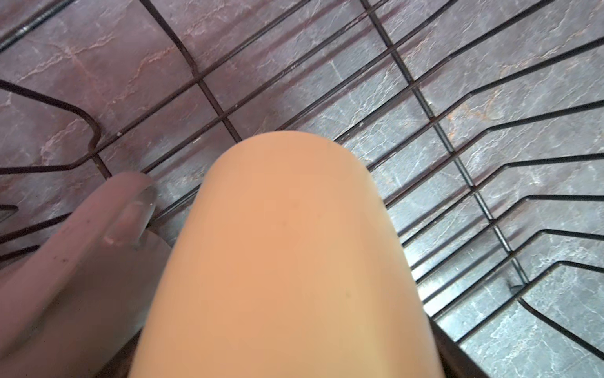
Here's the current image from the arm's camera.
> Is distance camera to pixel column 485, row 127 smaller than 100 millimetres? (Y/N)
N
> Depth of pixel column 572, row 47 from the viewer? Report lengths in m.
0.202 metres
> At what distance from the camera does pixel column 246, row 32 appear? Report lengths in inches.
6.7 inches
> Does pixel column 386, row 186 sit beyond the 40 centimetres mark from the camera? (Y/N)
N
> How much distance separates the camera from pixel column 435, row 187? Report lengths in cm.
20.1 centimetres
